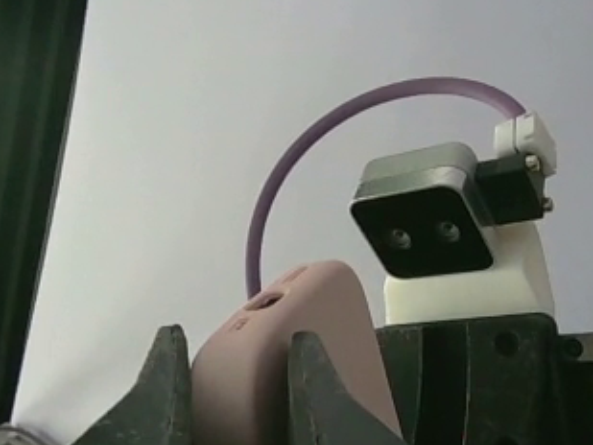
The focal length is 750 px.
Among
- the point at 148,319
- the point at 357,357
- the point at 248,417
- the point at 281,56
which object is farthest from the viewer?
the point at 148,319

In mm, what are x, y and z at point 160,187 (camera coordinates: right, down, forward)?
(-162, -42, 885)

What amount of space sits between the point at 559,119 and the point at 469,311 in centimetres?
48.7

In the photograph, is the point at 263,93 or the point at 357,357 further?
the point at 263,93

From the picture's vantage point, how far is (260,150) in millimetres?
822

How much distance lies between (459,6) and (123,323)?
0.55 metres

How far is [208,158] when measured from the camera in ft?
2.79

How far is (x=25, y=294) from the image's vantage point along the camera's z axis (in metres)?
2.90

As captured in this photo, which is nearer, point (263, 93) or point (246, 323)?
point (246, 323)

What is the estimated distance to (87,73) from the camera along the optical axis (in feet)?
2.93

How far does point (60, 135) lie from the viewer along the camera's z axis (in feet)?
8.99

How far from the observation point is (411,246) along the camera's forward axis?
26.3 centimetres

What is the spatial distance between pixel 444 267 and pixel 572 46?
1.600 feet

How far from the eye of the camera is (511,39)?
2.290 ft

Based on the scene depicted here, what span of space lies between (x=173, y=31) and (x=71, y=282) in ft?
1.18

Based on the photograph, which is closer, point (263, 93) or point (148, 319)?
point (263, 93)

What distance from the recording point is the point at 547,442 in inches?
8.55

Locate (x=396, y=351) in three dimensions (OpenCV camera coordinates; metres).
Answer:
(0.033, 0.043, 0.250)

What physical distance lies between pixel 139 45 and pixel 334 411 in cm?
81.1

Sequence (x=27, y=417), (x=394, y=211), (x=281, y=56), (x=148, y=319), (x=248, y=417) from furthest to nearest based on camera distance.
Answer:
(x=27, y=417), (x=148, y=319), (x=281, y=56), (x=394, y=211), (x=248, y=417)

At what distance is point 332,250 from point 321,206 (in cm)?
4.9

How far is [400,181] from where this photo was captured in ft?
0.83

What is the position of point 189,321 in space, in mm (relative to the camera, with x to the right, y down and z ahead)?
(-132, 121, 909)
